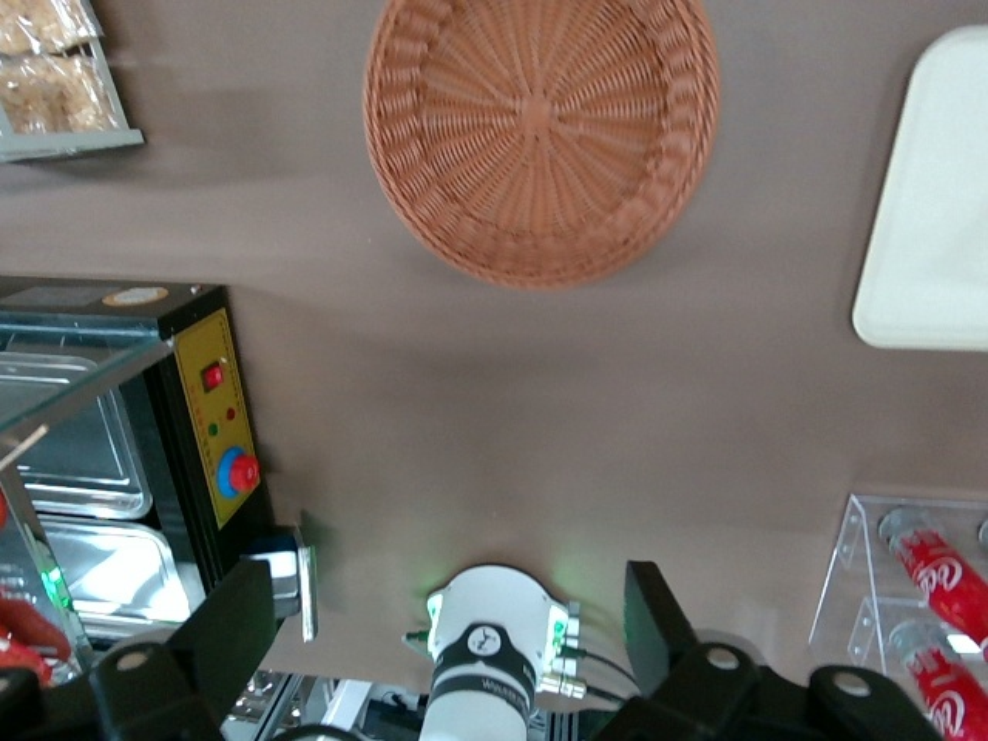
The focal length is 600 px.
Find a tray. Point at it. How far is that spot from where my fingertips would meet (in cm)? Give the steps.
Where the fingertips would meet: at (453, 570), depth ≈ 16.3 cm
Tray: at (936, 199), depth ≈ 52.1 cm
Forward = object depth − fingertip depth = 52.1 − 16.3 = 35.8 cm
Right of the fingertips ≈ 39.6 cm
Down from the fingertips ≈ -20.9 cm
Distance = √(forward² + right² + down²) = √(35.8² + 39.6² + (-20.9)²) = 57.3 cm
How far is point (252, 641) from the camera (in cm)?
13.7
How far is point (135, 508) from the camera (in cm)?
66.9
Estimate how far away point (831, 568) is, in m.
0.701
